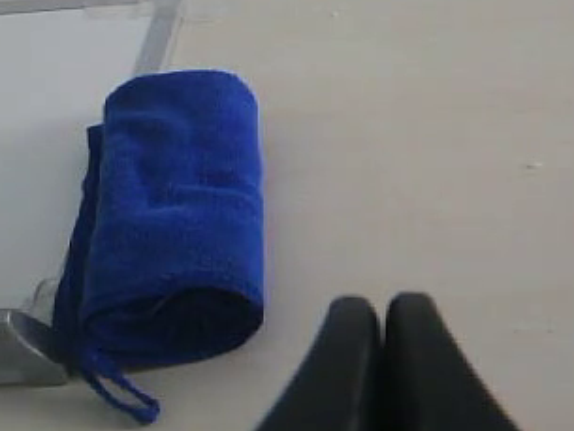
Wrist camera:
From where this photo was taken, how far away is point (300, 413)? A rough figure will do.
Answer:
Roughly 9 centimetres from the viewpoint.
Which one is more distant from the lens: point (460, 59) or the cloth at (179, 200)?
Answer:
I'd go with point (460, 59).
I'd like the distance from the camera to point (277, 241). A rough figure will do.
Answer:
41 centimetres or so.
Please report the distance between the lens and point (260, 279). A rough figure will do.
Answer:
37 centimetres from the camera.
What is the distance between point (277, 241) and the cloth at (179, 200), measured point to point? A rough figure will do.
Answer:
Around 5 centimetres, point to point.
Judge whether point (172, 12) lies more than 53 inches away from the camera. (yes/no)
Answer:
no
